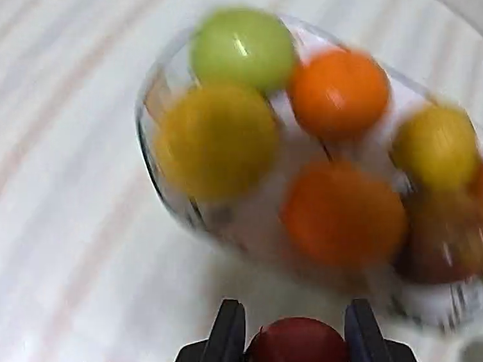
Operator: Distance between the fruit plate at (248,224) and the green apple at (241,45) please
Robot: about 10.0 cm
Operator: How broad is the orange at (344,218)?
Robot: about 6.7 cm
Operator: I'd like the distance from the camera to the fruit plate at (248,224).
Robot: about 22.3 cm
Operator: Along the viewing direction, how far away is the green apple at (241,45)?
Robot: about 20.0 cm
